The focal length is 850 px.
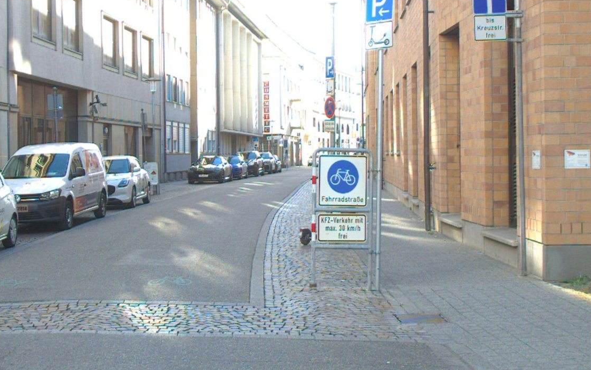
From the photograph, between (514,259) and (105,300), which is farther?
(514,259)

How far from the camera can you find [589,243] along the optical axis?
1044 cm

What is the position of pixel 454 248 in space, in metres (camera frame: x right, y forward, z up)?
(2.50, 13.75, -0.95)

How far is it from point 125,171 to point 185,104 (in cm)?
2575

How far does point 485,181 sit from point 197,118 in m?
42.0

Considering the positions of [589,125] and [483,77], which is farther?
[483,77]

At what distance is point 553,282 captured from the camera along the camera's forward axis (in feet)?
33.4

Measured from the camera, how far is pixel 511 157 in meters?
13.0

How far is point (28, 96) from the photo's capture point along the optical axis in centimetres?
2710

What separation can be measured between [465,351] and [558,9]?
4.82 m

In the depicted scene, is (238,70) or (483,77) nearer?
(483,77)

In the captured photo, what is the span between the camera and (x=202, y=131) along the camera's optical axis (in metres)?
55.4

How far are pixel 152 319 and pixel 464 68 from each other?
317 inches

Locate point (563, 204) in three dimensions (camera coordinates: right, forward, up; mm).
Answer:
(3181, 10405, -217)

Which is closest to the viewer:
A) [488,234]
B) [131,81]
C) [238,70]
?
[488,234]

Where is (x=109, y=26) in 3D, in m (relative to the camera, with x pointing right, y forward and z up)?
(-7.92, 35.63, 6.45)

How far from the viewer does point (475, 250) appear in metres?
13.4

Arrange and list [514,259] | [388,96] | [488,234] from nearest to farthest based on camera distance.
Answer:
[514,259] < [488,234] < [388,96]

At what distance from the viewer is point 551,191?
1039 cm

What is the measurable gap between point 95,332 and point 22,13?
2010 cm

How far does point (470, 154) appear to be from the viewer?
46.3 ft

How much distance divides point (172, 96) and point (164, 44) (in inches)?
121

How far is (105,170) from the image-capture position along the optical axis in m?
21.2
